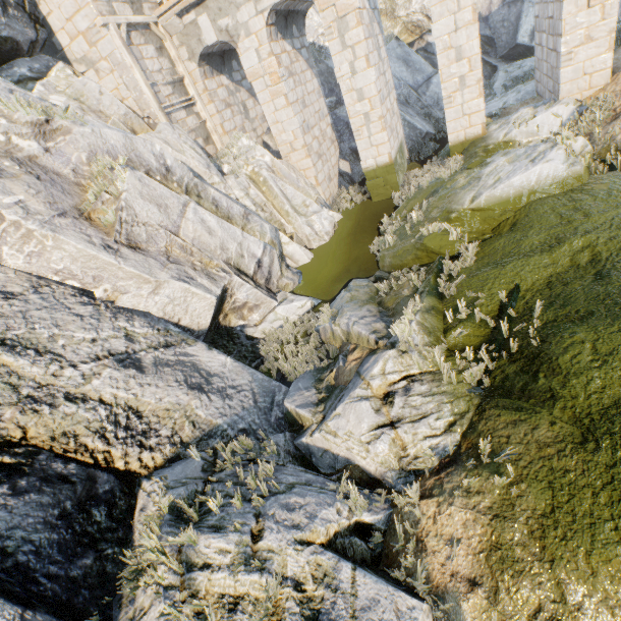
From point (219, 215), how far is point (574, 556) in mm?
9339

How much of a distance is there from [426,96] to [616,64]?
32.7 feet

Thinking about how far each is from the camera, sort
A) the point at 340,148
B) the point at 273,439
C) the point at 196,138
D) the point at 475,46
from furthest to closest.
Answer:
the point at 340,148
the point at 196,138
the point at 475,46
the point at 273,439

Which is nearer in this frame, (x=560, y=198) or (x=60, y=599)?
(x=60, y=599)

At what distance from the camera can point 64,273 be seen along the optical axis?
20.6 feet

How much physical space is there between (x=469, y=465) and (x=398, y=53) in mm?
22285

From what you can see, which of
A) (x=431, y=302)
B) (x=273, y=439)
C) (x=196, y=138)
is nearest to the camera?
(x=273, y=439)

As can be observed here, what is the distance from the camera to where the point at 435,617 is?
3481 mm

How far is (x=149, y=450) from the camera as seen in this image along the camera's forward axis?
5.13m

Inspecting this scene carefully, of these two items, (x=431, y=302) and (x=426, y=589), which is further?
(x=431, y=302)

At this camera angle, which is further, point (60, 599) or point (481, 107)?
point (481, 107)

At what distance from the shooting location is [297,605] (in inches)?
128

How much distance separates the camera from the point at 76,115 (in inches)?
286

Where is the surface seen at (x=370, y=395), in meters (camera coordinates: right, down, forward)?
(0.94, 1.34, 5.16)

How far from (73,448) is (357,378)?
439 cm

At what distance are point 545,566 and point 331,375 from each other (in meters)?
4.15

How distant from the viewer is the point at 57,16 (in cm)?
963

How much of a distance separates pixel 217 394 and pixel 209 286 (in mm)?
2565

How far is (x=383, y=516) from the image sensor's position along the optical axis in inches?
168

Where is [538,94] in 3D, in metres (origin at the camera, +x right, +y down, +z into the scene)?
(8.30, -7.90, 11.76)

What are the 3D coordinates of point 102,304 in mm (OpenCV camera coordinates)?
(-4097, -115, 6408)

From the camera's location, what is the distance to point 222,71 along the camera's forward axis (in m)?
13.0

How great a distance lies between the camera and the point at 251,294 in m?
8.70
